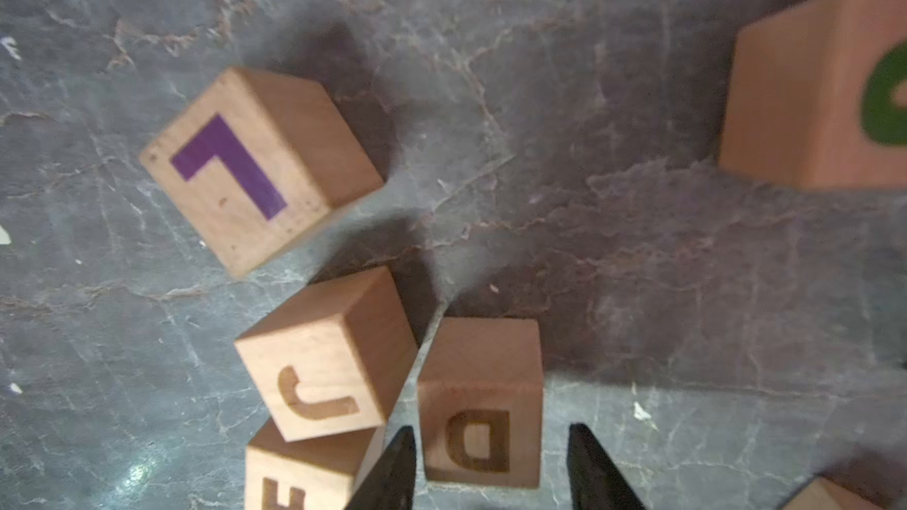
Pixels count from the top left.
* **jaw tip to the light-wood letter block at 259,163 distance:** 3.4 inches
